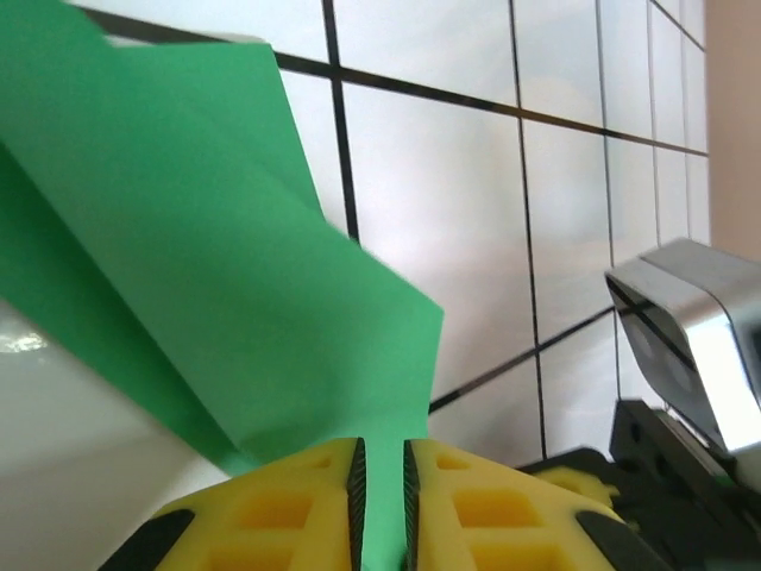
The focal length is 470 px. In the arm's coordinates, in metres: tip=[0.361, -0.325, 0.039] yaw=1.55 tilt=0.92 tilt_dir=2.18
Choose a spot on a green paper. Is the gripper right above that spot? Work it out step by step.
Green paper: at (300, 342)
Spot straight below the gripper: (303, 433)
Gap right in the picture ≈ 0.000 m
Gap up in the picture ≈ 0.022 m
Picture right, in the arm's axes = (cos(yaw), sin(yaw)) = (cos(1.55), sin(1.55)) = (0.021, 1.000)
Picture up, in the arm's axes = (-sin(yaw), cos(yaw)) = (-1.000, 0.021)
Move = gap right × picture right + gap up × picture up = 0.000 × (0.021, 1.000) + 0.022 × (-1.000, 0.021) = (-0.022, 0.000) m
Goal = tip + move = (0.361, -0.325) + (-0.022, 0.000) = (0.339, -0.325) m
Length of the move = √((-0.022)² + 0.000²) = 0.022 m
Lined up (within 0.02 m)? 0.022 ≥ 0.02, so no
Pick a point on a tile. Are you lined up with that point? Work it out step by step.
Tile: at (436, 165)
Spot straight below the gripper: (303, 433)
Gap right in the picture ≈ 0.054 m
Gap up in the picture ≈ 0.076 m
Picture right, in the arm's axes = (cos(yaw), sin(yaw)) = (cos(1.55), sin(1.55)) = (0.021, 1.000)
Picture up, in the arm's axes = (-sin(yaw), cos(yaw)) = (-1.000, 0.021)
Move = gap right × picture right + gap up × picture up = 0.054 × (0.021, 1.000) + 0.076 × (-1.000, 0.021) = (-0.075, 0.056) m
Goal = tip + move = (0.361, -0.325) + (-0.075, 0.056) = (0.286, -0.269) m
Length of the move = √((-0.075)² + 0.056²) = 0.094 m
Lined up (within 0.02 m)? 0.094 ≥ 0.02, so no
